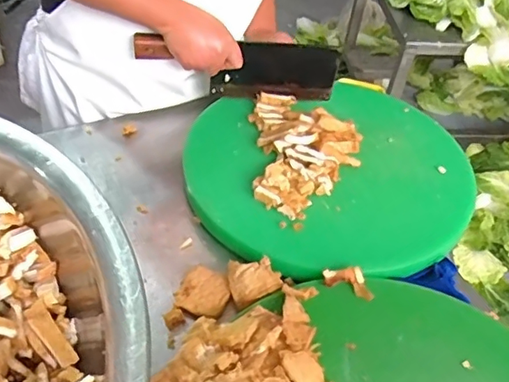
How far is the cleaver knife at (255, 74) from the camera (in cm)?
80.5
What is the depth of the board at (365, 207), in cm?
74.1
